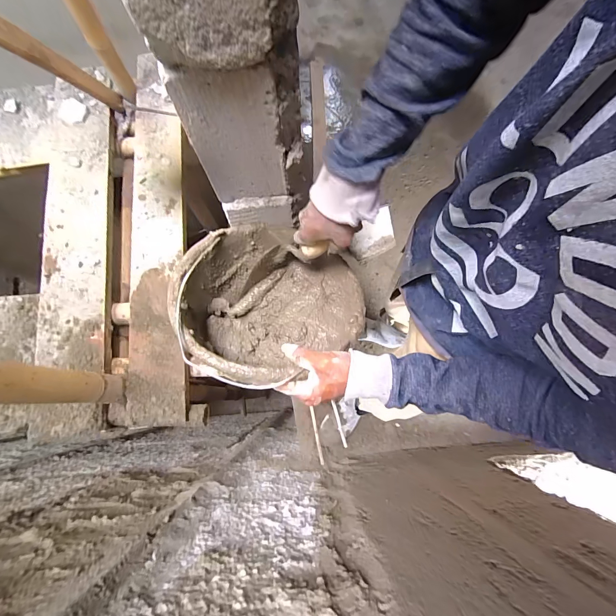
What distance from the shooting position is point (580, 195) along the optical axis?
179 millimetres

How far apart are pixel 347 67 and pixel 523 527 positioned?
1766 millimetres

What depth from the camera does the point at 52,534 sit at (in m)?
0.625

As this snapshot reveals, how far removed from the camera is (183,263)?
44.8 centimetres

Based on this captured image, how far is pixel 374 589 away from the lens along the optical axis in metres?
0.401

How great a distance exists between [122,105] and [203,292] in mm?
1208

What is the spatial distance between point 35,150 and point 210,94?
1414mm

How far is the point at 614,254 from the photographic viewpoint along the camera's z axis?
176mm

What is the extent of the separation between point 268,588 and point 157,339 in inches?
32.08

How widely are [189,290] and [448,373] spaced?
1.192 feet

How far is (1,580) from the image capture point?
47.1 centimetres

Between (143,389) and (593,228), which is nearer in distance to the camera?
(593,228)

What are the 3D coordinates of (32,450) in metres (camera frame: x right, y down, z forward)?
(-1.365, 0.706, 1.613)

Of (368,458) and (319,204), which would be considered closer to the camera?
(319,204)

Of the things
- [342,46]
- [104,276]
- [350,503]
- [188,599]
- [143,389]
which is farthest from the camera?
[342,46]

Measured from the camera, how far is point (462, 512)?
1.934ft

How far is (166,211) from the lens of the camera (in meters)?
1.185

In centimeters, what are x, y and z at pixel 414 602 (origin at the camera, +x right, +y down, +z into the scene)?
(11.8, 32.8, 36.0)

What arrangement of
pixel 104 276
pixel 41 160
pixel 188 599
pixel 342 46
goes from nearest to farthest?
pixel 188 599 → pixel 104 276 → pixel 41 160 → pixel 342 46

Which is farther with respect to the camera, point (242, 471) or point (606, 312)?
point (242, 471)

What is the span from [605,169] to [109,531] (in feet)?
2.780

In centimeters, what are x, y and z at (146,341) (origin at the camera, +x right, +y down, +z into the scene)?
(-52.4, 11.0, 105.7)

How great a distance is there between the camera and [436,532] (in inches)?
20.39
